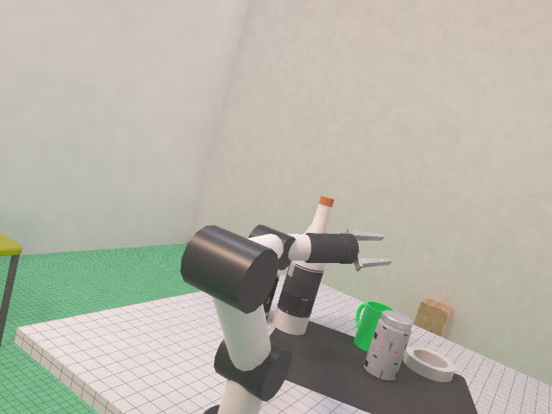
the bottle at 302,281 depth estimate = 991 millimetres
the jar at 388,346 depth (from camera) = 895 millimetres
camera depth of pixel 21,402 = 1691 millimetres
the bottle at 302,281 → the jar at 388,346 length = 215 millimetres
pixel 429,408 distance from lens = 852 millimetres
